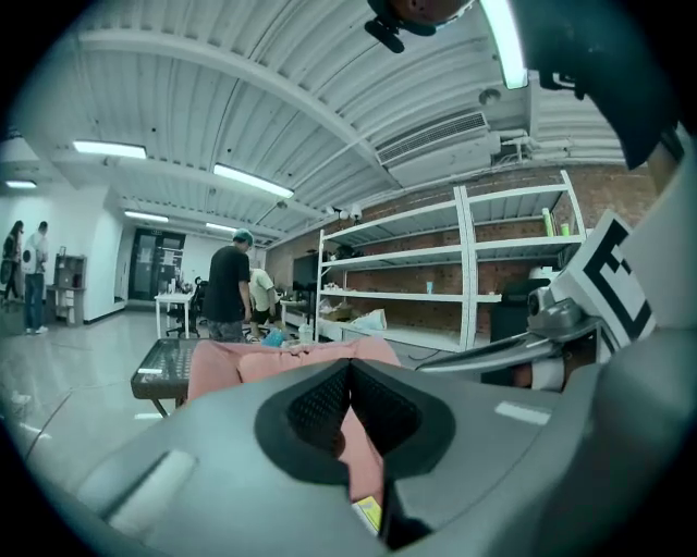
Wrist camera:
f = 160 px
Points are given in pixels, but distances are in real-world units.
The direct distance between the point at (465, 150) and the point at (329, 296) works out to 2.539 meters.
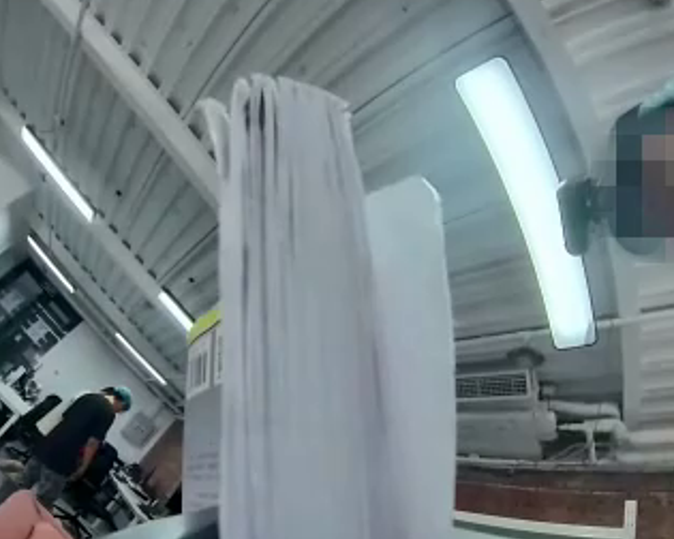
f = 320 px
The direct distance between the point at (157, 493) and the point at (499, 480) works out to 4.798 meters.
